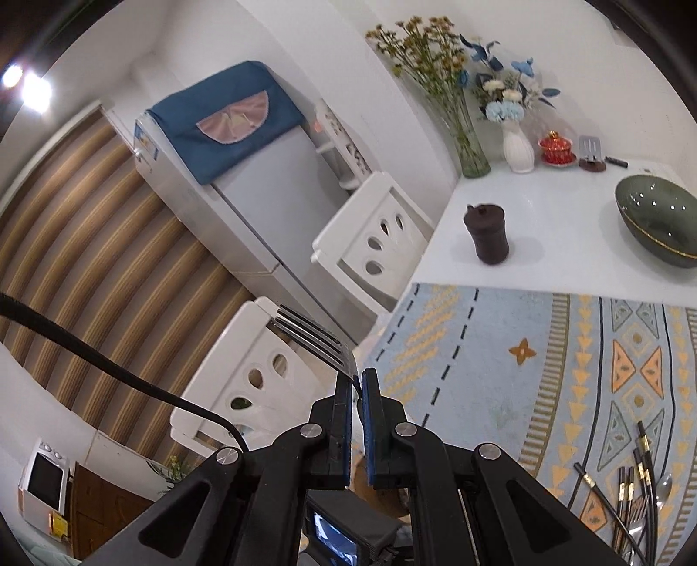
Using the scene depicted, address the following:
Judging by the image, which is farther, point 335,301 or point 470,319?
point 335,301

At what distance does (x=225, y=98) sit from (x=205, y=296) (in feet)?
3.387

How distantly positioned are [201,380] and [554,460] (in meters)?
0.586

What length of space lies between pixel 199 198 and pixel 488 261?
0.883 metres

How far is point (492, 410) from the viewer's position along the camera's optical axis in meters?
0.297

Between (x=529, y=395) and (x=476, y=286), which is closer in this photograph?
(x=529, y=395)

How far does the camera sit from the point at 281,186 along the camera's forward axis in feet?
3.045

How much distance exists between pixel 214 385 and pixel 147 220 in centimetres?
117.3

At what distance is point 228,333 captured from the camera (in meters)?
0.497

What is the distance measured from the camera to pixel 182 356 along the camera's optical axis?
1272 millimetres

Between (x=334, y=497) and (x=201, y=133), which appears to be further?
(x=201, y=133)

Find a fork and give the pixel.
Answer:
[311, 333]

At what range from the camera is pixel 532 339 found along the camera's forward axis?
0.327 metres

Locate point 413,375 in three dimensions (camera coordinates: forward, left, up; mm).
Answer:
(402, -100, -104)

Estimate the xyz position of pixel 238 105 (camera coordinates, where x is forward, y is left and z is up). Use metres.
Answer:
(0.714, 0.409, 0.745)

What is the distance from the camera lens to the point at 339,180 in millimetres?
1009

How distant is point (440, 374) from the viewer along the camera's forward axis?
1.240 feet

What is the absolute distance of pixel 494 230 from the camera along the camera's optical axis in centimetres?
40.1
